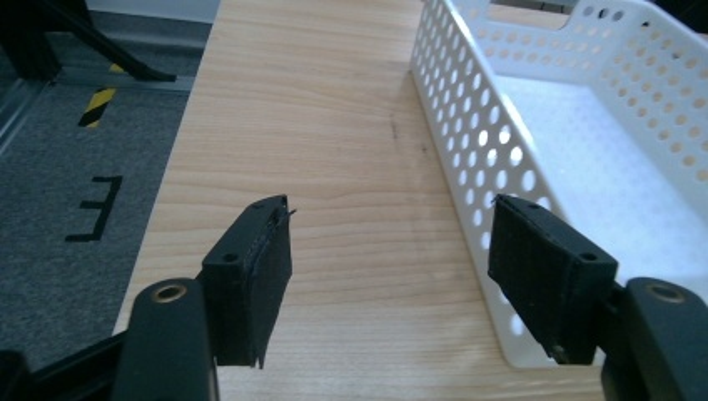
What's the depth to point (151, 248)?
a) 181 millimetres
b) 110 millimetres
c) 67 millimetres
d) 296 millimetres
Answer: a
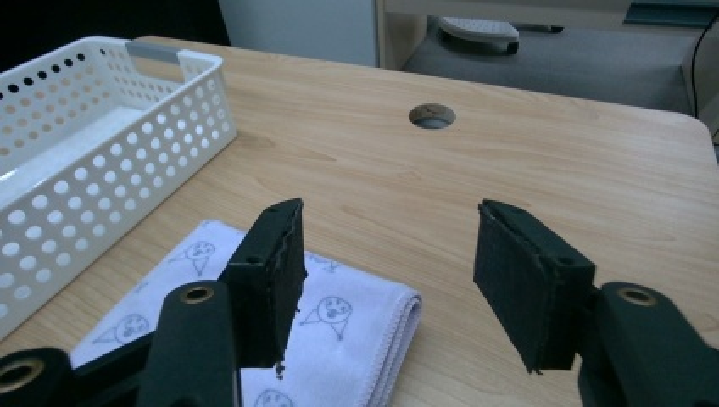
What's the depth to point (518, 87)?
a) 1490 millimetres
b) 801 millimetres
Answer: a
